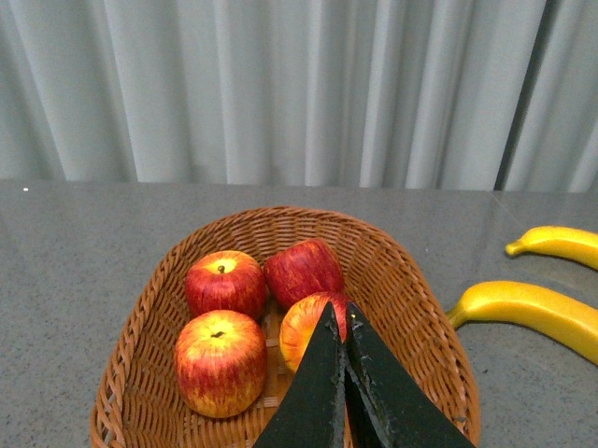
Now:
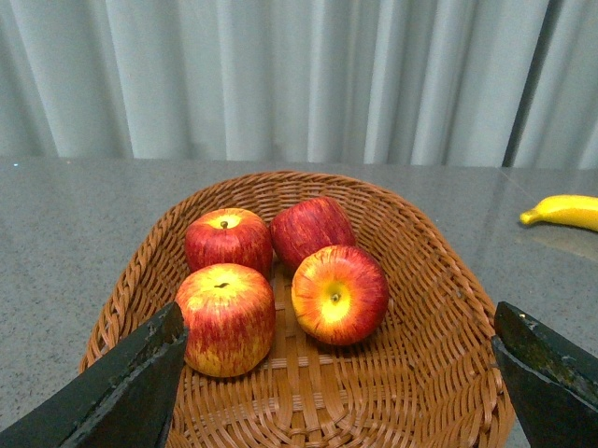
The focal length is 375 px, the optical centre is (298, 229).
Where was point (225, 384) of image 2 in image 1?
[221, 423]
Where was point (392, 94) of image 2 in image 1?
[387, 122]
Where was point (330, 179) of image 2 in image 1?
[323, 215]
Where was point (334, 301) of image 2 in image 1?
hidden
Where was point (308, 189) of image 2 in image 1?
[303, 224]
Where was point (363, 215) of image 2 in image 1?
[353, 251]
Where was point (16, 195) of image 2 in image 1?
[26, 223]
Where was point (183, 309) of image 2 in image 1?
[183, 359]
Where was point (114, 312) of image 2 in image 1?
[120, 360]
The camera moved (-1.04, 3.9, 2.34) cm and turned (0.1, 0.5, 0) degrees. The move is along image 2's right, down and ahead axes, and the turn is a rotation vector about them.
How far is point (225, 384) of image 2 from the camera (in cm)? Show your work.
Match in image 1: (221, 423)
Lens distortion: small
With the camera's turn undone = (221, 423) rotated by (-0.1, -0.5, 0) degrees = (218, 424)
Disparity in y = 424 − 384 = 40 px
Pixels from centre = 424 − 229 = 195 px
Depth = (focal length × move down − pixels from centre × move ahead) / disparity = (375 × 3.9 − 195 × 2.34) / 40 = (1462.5 − 456.3) / 40 = 1006.2 / 40 = 25.2 cm
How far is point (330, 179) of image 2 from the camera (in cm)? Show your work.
Match in image 1: (323, 215)
Lens distortion: small
With the camera's turn undone = (323, 215) rotated by (-0.1, -0.5, 0) degrees = (320, 216)
Disparity in y = 216 − 179 = 37 px
Pixels from centre = 216 − 229 = -13 px
Depth = (focal length × move down − pixels from centre × move ahead) / disparity = (375 × 3.9 − (-13) × 2.34) / 37 = (1462.5 − (-30.42)) / 37 = 1492.92 / 37 = 40.3 cm
